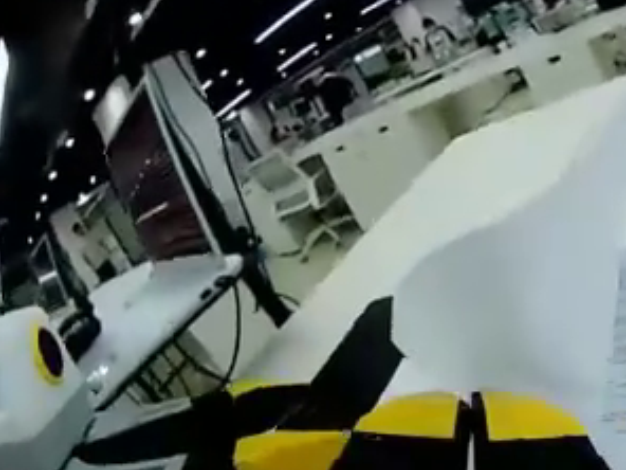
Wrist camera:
what depth is pixel [134, 335] at
[inches] Answer: Somewhere near 20.6 inches.
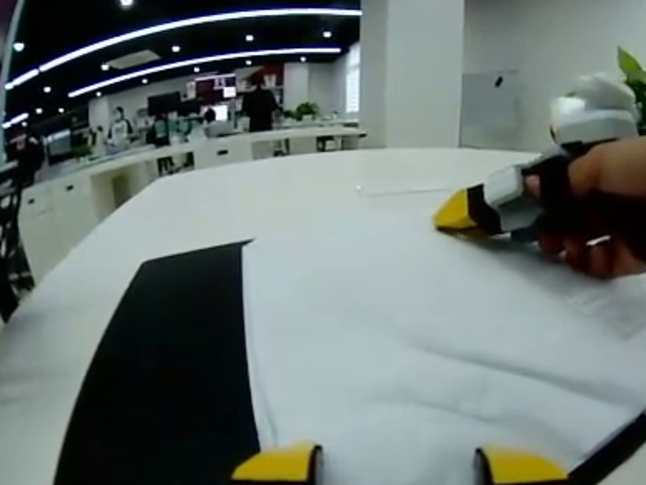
what depth is the blank page seen at [414, 325] at
[inches] Answer: Somewhere near 7.2 inches.
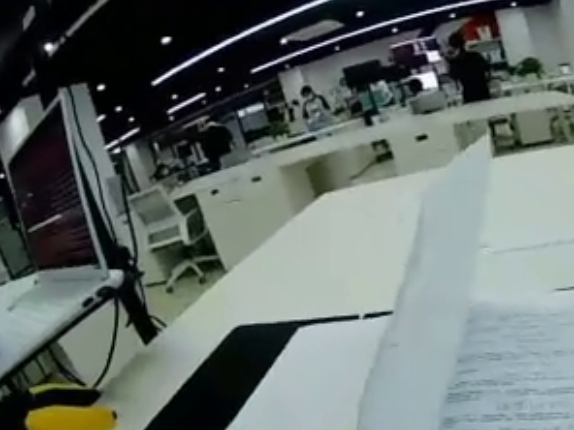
what depth is pixel [501, 146] at
[inches] Answer: Somewhere near 169.9 inches.
